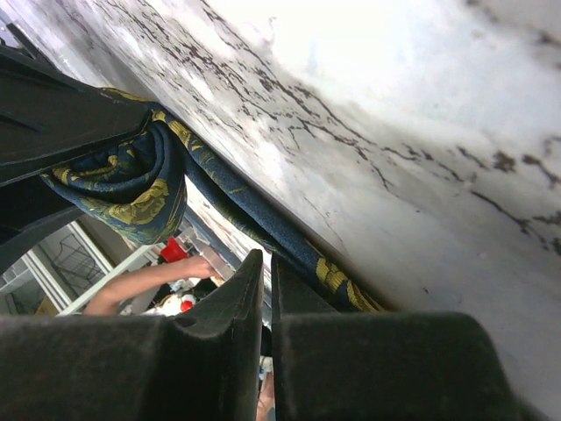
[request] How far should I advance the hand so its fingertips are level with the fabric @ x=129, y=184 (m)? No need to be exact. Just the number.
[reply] 0.01
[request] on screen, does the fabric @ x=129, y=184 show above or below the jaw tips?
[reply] above
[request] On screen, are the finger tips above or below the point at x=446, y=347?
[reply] above
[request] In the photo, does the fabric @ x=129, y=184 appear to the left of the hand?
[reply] yes
